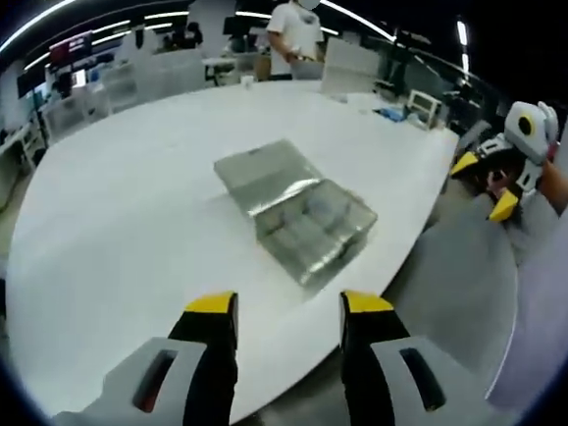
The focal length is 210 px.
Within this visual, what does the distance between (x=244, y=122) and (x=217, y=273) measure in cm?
52.9

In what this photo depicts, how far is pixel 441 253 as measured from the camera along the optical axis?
28.3 cm

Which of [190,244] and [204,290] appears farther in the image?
[190,244]

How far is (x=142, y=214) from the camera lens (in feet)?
1.040

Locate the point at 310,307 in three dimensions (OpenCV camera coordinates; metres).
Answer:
(0.034, 0.122, 0.248)

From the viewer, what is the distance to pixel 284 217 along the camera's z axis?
33.6cm

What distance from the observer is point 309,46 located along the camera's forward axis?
47.64 inches

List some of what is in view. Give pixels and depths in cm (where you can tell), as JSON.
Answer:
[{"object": "large white counter", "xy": [139, 231], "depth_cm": 29.2}, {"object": "white shirt", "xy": [294, 29], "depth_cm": 111.5}, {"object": "clear plastic compartment box", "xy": [296, 211]}]

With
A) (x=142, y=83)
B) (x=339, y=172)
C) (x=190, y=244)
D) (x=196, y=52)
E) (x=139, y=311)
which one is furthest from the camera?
(x=196, y=52)

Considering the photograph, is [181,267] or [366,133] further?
[366,133]

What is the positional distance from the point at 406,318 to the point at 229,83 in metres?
3.087

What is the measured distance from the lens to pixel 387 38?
322.7 centimetres

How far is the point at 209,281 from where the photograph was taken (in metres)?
0.257

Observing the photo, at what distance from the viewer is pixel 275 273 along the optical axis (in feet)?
0.915

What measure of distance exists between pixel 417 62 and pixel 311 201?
17.428ft

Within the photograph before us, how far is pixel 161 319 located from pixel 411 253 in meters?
0.431

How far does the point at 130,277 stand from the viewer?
0.766 feet

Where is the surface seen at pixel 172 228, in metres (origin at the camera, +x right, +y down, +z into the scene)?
(-0.183, 0.026, 0.308)
